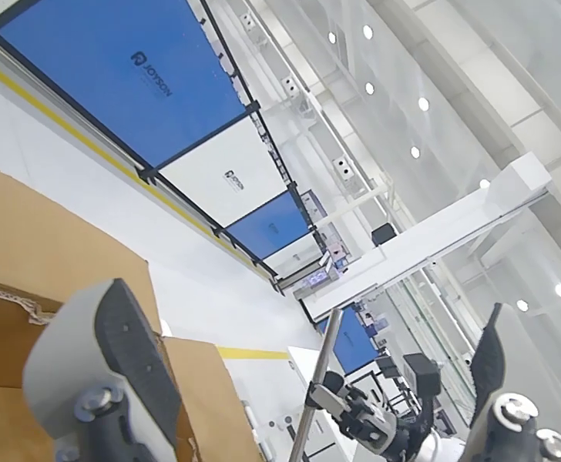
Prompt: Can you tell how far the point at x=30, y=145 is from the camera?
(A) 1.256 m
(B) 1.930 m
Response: (B)

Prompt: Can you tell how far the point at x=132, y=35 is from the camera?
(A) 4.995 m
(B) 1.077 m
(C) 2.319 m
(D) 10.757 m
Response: (C)

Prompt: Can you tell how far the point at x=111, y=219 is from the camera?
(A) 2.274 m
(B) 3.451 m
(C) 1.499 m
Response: (A)

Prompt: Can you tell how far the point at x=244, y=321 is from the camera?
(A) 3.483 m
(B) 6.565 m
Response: (A)

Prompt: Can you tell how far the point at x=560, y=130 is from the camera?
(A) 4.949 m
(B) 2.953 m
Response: (A)

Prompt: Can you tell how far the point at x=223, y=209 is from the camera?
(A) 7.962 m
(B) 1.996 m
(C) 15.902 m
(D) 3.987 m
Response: (D)

